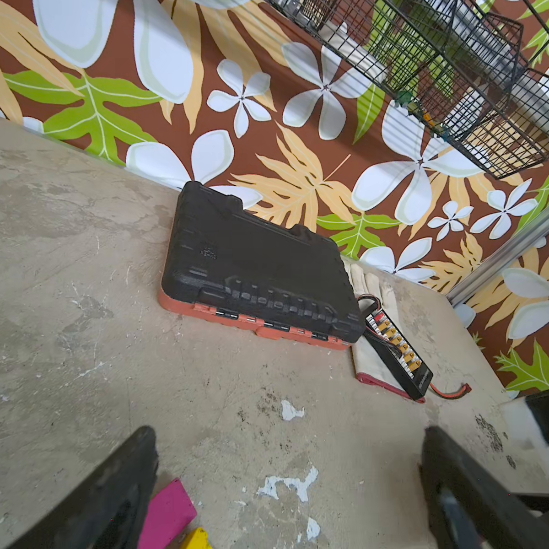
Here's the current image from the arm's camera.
gripper to the magenta block at x=166, y=516: go left or go right? -> For the magenta block at x=166, y=516, it's left.
what's the forward distance to the magenta block at x=166, y=516 from the fingertips along the approach axis
Roughly is fine. -> About 6 centimetres along the axis.
How far up or down in the gripper frame must the TCP shift to be aligned with the magenta block at x=166, y=516? Roughly is fine. -> Offset is 15 centimetres down.
